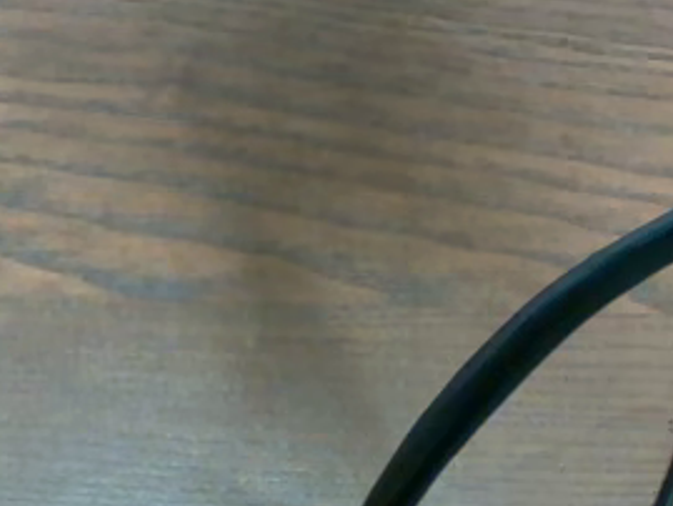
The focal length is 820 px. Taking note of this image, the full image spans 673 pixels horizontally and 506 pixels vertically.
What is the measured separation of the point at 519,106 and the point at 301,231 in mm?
85

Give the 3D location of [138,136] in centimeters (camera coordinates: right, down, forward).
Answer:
(-6.3, -3.7, 26.4)

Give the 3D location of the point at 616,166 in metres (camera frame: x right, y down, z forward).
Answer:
(0.094, -0.029, 0.276)

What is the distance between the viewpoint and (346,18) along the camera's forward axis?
279mm

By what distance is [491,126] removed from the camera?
275 mm

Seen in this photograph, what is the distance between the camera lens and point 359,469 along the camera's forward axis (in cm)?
24.8

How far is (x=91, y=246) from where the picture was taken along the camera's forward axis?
10.06 inches

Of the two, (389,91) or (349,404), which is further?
(389,91)

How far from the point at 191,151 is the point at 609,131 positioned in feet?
0.458

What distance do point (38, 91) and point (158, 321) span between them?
84mm

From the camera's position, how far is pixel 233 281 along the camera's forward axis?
0.257 m

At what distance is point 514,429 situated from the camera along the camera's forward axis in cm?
25.5

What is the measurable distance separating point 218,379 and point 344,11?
12.9 cm

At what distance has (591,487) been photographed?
0.830 ft

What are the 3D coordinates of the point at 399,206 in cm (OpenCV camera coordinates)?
(2.0, -1.5, 26.7)

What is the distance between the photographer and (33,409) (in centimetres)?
24.4

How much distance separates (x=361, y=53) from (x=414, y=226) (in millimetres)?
61

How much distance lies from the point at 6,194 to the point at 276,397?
0.106 m

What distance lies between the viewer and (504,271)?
0.871 ft

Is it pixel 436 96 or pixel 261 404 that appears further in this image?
pixel 436 96
